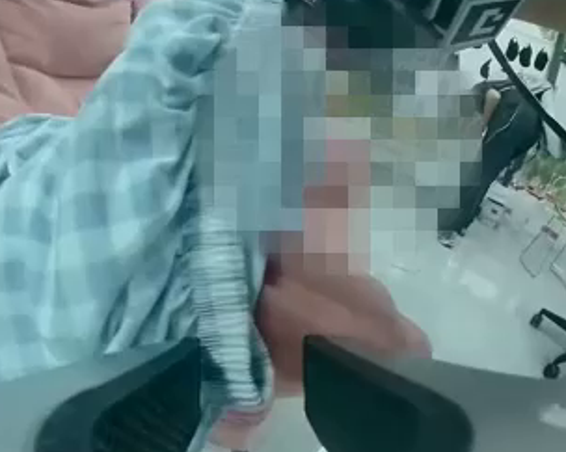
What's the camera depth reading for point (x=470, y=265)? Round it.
164 centimetres.
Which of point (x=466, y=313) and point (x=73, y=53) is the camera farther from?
Point (x=466, y=313).
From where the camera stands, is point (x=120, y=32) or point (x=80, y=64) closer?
Point (x=80, y=64).
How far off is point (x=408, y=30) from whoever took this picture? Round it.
16 centimetres.
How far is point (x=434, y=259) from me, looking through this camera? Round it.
157 centimetres.
